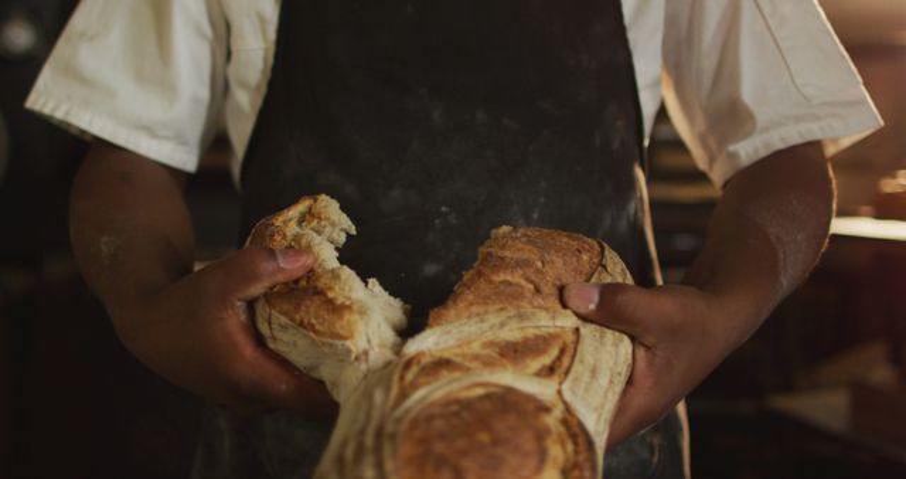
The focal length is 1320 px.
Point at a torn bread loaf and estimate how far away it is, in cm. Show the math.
Position in the image: (326, 301)
Edge pixels: (289, 207), (357, 383)
Apparent size = √((357 - 289)² + (383 - 207)²) = 189 px
Physical size ≈ 13.0 cm
Depth = focal length × physical size / apparent size = 1320 × 13.0 / 189 = 90.8 cm
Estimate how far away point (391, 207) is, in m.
1.108
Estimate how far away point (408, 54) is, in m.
1.122
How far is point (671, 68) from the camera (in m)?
1.294
